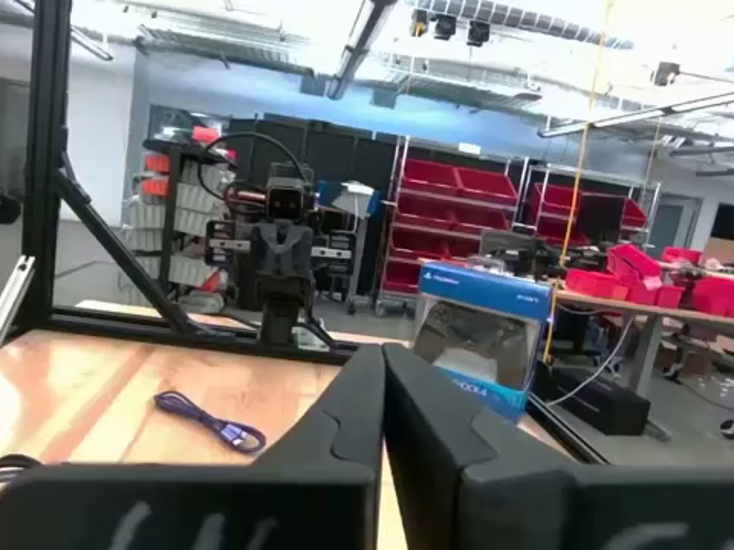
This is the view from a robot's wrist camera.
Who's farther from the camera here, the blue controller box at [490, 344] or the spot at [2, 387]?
The blue controller box at [490, 344].
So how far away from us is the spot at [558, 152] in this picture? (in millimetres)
5151 millimetres.
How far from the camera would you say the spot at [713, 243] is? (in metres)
3.543 metres.
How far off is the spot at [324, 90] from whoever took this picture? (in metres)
4.872 metres.
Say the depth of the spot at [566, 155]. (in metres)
5.163 metres.
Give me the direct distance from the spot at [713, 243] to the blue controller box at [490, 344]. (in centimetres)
363.7 centimetres.
